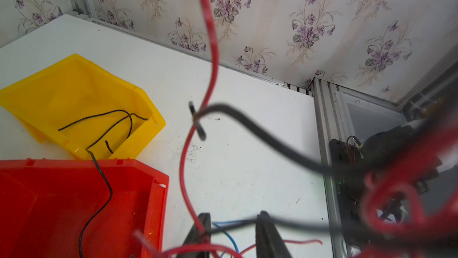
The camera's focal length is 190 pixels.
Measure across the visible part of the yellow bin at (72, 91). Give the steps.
Real span ≈ 13.4 cm
Opposite edges: (58, 144), (100, 67)
Apparent span = √((100 - 58)² + (144 - 67)²) = 88 px
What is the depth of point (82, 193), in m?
0.266
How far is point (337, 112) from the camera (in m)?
0.520
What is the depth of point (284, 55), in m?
0.577
